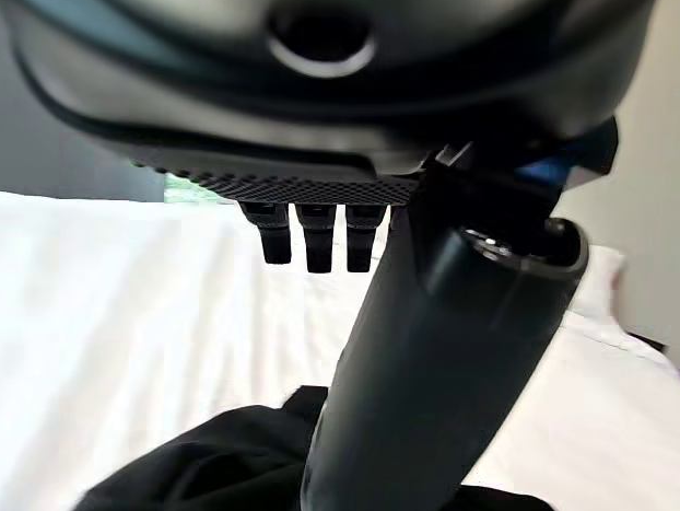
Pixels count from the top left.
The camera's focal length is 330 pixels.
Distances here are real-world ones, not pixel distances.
distance from pixel (264, 219) to pixel (212, 440) - 10.1 centimetres
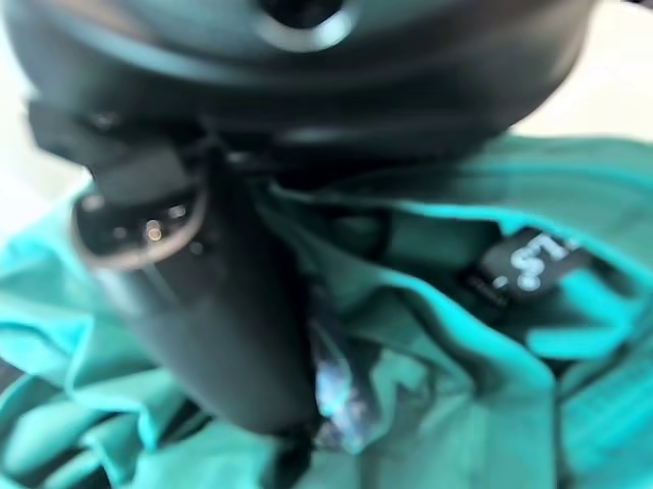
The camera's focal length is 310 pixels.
distance from pixel (72, 279) to pixel (163, 66) - 8.5 centimetres
